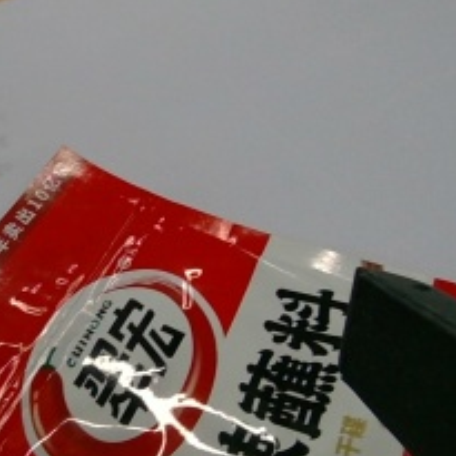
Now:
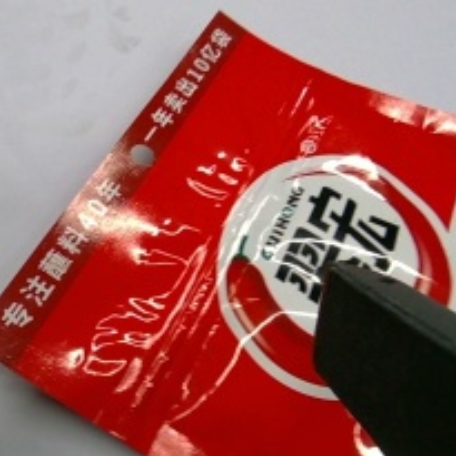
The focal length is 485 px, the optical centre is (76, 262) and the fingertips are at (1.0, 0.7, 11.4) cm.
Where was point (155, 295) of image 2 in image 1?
out of view
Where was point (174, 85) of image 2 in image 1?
[14, 215]
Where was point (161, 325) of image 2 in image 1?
out of view
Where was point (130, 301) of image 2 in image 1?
out of view
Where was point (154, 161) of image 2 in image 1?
out of view
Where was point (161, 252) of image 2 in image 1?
out of view
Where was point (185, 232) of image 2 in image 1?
[2, 347]
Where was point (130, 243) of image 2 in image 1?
out of view
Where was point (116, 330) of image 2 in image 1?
out of view
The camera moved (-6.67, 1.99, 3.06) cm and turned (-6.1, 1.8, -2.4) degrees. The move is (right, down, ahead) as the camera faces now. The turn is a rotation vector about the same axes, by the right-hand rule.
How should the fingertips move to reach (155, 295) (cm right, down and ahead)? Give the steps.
In image 1: out of view, so can't triangulate
Depth ~ 13.8 cm
Right of the camera = (x - centre x) * depth / focal length = (155 - 76) * 13.8 / 485 = 2.2 cm
Down from the camera = (y - centre y) * depth / focal length = (295 - 262) * 13.8 / 485 = 0.9 cm
Offset = (right, down, depth) - fingertips = (2.2, 0.9, 13.8) - (1.0, 0.7, 11.4) = (1.2, 0.2, 2.4) cm
Would closing now pinch that exact spot? no
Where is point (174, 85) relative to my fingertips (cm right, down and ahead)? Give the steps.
In image 1: (14, 215)
Lens distortion: small
With the camera's turn undone = (14, 215) rotated by (6.1, -1.8, 2.4) degrees = (0, 159)
Disparity in x = 0 - 174 = -174 px
Pixels from centre = 0 - 76 = -76 px
Depth = (focal length * move right - pixels from centre * move ahead) / disparity = (485 * (-6.67) - (-76) * 3.06) / (-174) = (-3234.95 - (-232.56)) / (-174) = -3002.39 / (-174) = 17.3 cm
Right of the camera = (x - centre x) * depth / focal length = (174 - 76) * 17.3 / 485 = 3.5 cm
Down from the camera = (y - centre y) * depth / focal length = (85 - 262) * 17.3 / 485 = -6.3 cm
Offset = (right, down, depth) - fingertips = (3.5, -6.3, 17.3) - (1.0, 0.7, 11.4) = (2.5, -7.0, 5.9) cm
Would closing now pinch that exact spot? no
